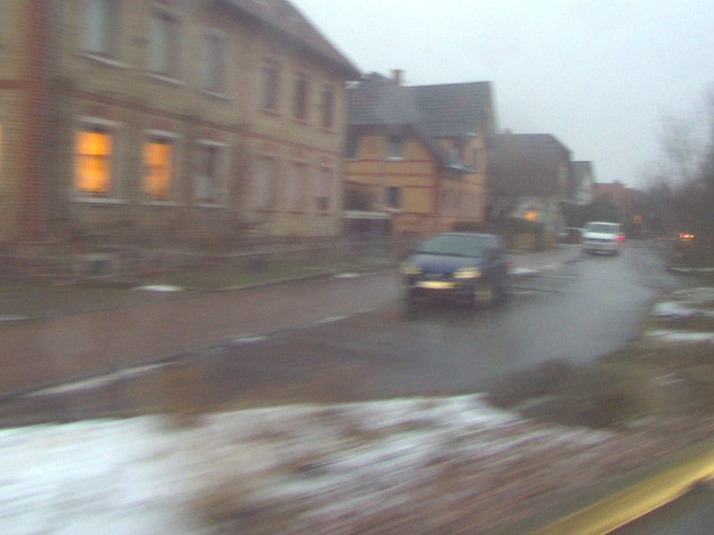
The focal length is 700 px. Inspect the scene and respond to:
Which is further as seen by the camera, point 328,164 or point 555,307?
point 328,164

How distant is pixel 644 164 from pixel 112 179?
1085 cm

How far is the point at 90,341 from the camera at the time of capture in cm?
799

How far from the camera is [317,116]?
25.1 m

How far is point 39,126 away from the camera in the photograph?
1322 cm

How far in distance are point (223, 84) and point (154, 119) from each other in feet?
11.1

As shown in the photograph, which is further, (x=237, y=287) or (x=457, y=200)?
(x=457, y=200)

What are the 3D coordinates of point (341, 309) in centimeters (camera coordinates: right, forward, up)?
(-27, 1192, -68)

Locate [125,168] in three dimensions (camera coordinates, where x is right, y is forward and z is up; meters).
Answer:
(-5.33, 15.67, 2.19)

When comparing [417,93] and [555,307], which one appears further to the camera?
[417,93]

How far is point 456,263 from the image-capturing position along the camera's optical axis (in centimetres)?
1374

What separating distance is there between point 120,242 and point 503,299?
28.4ft

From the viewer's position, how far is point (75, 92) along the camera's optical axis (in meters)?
14.0

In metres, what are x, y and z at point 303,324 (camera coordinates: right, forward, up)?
(-0.82, 10.55, -0.81)

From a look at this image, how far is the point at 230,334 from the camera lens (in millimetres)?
9122

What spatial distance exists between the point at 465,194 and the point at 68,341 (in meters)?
36.6

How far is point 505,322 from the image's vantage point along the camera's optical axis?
11.8 meters

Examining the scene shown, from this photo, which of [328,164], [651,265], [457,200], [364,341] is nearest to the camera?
[364,341]

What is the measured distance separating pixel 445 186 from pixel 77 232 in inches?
1069

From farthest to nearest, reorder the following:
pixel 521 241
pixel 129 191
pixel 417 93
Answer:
1. pixel 417 93
2. pixel 521 241
3. pixel 129 191

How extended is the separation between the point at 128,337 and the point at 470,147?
36.9 m

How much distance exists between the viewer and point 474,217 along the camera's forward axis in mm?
44778

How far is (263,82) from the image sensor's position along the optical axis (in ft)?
69.7
